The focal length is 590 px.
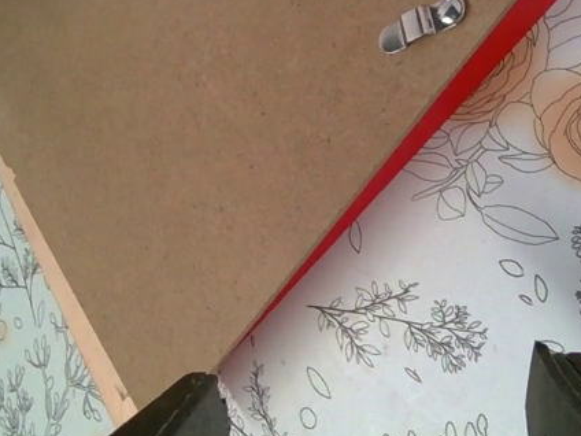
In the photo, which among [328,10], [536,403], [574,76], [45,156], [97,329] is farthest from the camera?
[45,156]

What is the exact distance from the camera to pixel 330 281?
0.178 m

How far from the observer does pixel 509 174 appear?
14.7 centimetres

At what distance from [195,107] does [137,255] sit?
51 millimetres

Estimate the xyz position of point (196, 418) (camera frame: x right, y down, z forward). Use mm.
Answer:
(-13, 28, 85)

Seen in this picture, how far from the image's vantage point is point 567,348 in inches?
5.34

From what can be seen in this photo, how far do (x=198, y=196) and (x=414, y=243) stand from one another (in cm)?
6.7

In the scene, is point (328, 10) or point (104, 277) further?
point (104, 277)

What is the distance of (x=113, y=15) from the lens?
215 mm

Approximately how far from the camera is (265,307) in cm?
16.6

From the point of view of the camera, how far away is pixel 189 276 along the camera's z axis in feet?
0.599

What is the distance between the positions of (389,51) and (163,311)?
0.104 metres

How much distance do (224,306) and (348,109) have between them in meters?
0.067

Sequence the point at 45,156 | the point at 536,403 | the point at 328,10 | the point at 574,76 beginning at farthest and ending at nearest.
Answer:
the point at 45,156
the point at 328,10
the point at 574,76
the point at 536,403

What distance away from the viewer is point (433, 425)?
155 mm

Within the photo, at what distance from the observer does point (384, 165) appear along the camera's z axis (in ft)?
0.520

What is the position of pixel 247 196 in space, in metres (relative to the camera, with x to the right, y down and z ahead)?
(-0.012, -0.006, 0.172)

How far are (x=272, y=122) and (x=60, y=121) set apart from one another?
0.100 metres

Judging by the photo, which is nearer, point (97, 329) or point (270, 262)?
point (270, 262)

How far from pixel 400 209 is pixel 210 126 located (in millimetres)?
63

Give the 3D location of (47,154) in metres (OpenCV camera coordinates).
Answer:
(-0.090, -0.024, 0.231)

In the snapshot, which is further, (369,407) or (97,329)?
(97,329)

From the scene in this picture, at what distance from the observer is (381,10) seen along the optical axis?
5.89 inches
